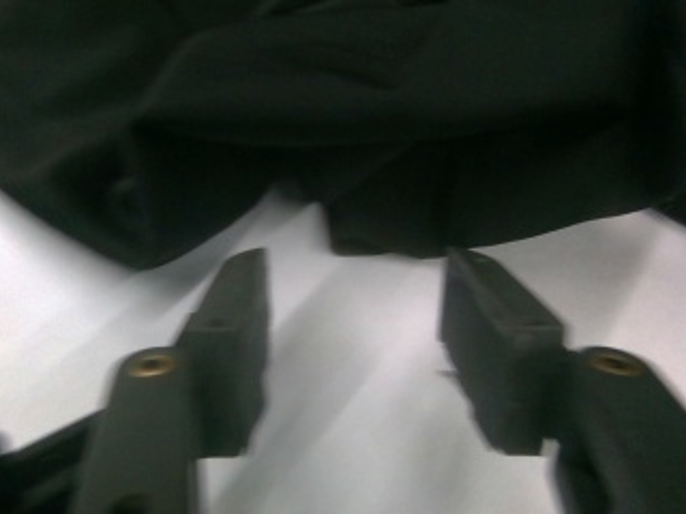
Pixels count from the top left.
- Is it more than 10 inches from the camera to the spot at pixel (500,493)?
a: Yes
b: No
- b
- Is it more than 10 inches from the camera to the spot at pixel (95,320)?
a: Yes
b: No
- b
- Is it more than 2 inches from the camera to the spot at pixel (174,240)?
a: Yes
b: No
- a
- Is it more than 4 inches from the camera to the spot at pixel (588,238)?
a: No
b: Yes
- b
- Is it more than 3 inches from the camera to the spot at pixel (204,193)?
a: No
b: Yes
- b
